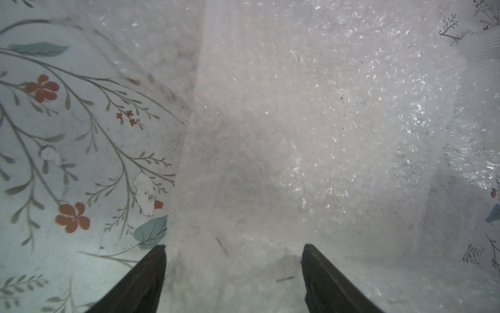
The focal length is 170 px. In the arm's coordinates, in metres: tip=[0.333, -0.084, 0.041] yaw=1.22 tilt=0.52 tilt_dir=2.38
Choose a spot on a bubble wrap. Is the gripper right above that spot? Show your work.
Bubble wrap: at (311, 122)
Spot straight below the gripper: (229, 228)
Gap right in the picture ≈ 0.066 m
Gap up in the picture ≈ 0.074 m
Picture right, in the arm's axes = (cos(yaw), sin(yaw)) = (cos(1.22), sin(1.22)) = (0.344, 0.939)
Picture up, in the arm's axes = (-sin(yaw), cos(yaw)) = (-0.939, 0.344)
Move = gap right × picture right + gap up × picture up = 0.066 × (0.344, 0.939) + 0.074 × (-0.939, 0.344) = (-0.047, 0.087) m
Target = tip + move = (0.333, -0.084) + (-0.047, 0.087) = (0.286, 0.003) m
Length of the move = √((-0.047)² + 0.087²) = 0.099 m
Lined up (within 0.02 m)? 0.099 ≥ 0.02, so no
